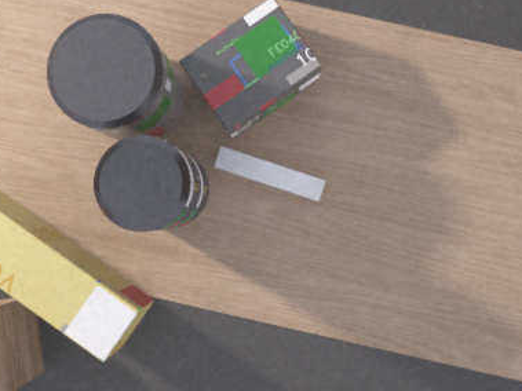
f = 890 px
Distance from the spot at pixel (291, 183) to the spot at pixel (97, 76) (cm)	17.0
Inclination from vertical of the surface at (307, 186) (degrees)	90
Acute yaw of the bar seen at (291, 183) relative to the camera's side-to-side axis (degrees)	18
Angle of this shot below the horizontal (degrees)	88
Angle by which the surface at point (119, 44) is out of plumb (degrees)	90
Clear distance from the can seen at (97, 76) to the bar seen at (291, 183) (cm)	3.4
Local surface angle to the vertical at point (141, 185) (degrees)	90
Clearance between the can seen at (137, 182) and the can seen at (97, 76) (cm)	0.8
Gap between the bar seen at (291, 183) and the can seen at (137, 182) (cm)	0.7
